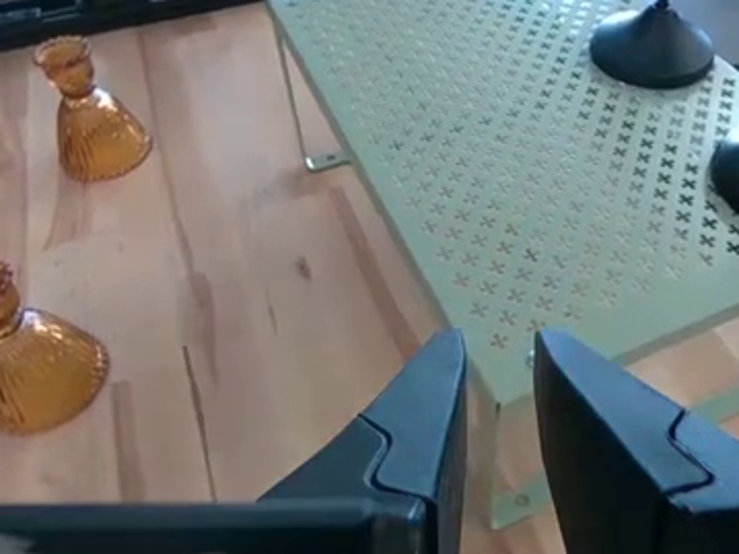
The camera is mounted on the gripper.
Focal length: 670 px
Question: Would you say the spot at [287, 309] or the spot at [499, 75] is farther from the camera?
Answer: The spot at [287, 309] is more distant.

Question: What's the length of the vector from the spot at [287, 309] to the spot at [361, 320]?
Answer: The distance is about 0.048 m.

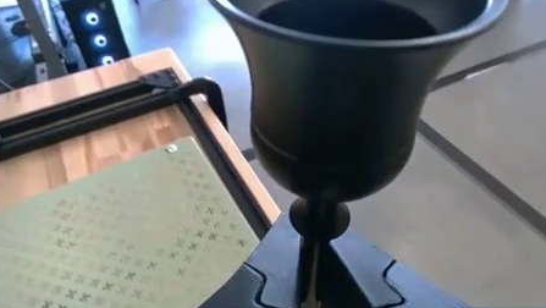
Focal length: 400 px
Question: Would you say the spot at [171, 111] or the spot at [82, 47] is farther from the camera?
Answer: The spot at [82, 47] is more distant.

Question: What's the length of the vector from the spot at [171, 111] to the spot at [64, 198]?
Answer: The distance is about 0.321 m.

